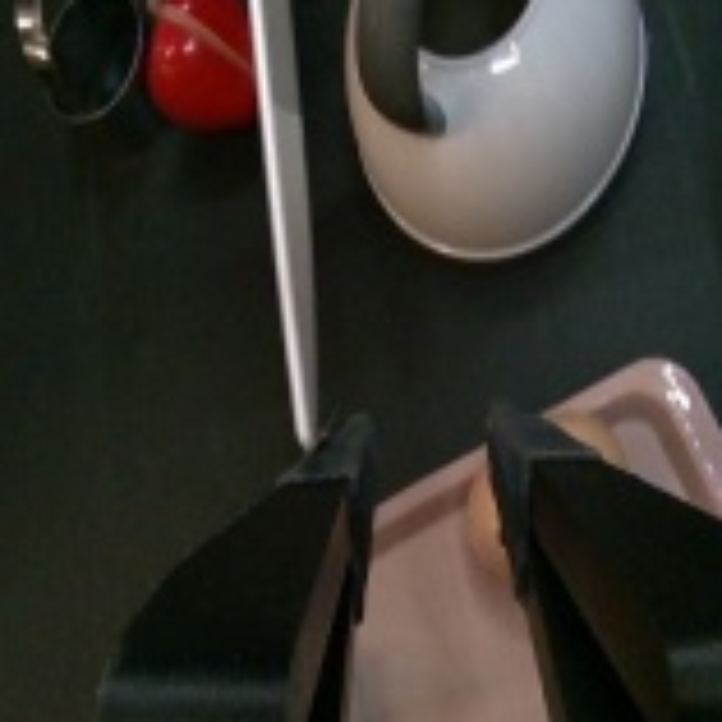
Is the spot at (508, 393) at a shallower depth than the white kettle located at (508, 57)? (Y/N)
N

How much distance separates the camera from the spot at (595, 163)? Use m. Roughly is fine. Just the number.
0.26

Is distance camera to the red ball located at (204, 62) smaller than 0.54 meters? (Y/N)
Y

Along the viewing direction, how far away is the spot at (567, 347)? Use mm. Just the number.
273

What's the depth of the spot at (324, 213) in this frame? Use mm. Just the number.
320

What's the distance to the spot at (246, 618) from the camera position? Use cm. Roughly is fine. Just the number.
8

